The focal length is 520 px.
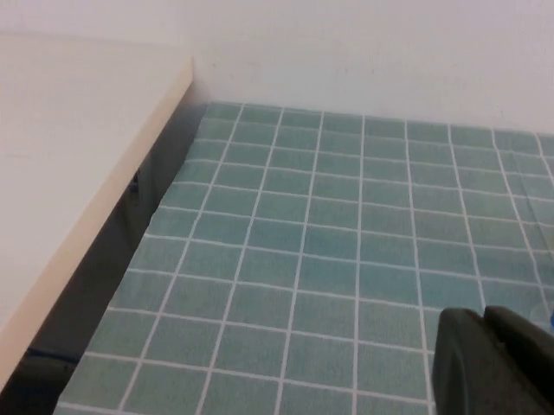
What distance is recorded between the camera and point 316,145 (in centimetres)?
58.5

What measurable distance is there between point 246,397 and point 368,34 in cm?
41.1

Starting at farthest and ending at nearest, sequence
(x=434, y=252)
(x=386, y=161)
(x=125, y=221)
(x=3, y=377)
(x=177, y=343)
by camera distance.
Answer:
1. (x=125, y=221)
2. (x=386, y=161)
3. (x=434, y=252)
4. (x=177, y=343)
5. (x=3, y=377)

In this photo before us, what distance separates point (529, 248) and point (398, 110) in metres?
0.240

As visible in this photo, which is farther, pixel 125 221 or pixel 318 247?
pixel 125 221

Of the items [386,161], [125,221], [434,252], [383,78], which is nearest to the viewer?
[434,252]

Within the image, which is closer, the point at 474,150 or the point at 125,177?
the point at 125,177

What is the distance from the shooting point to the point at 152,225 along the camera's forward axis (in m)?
0.471

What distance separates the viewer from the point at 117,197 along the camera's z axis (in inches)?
17.83

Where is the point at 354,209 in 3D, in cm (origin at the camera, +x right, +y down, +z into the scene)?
(7.2, -0.3, 49.9)

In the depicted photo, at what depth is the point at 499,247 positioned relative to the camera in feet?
1.520

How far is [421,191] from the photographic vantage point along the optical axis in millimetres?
524

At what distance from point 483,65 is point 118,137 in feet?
1.293

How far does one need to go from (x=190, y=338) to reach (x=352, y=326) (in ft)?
0.388

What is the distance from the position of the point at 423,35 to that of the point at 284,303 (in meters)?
0.344

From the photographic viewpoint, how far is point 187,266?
1.419 ft

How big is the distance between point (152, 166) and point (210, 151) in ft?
0.511

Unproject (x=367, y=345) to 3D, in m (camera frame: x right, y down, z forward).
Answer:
(0.064, 0.095, 0.377)

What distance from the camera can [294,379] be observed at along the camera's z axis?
0.353 meters

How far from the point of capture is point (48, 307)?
1.167ft

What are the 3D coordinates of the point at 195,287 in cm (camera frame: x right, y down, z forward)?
(-6.5, 5.9, 41.5)

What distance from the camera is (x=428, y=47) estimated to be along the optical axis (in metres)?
0.578

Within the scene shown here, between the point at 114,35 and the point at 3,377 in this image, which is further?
the point at 114,35
